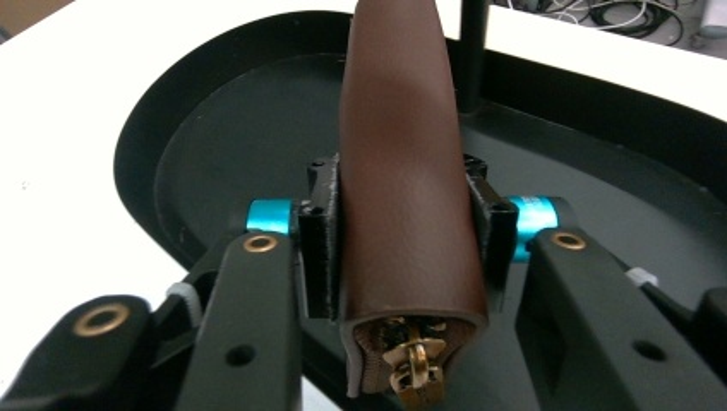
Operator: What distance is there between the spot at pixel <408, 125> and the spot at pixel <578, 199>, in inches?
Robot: It's about 3.9 in.
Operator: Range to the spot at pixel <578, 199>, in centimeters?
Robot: 15.3 cm or so.
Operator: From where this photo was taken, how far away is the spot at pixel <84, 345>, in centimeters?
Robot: Somewhere near 5.2 cm.
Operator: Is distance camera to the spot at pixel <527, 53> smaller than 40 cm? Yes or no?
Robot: yes
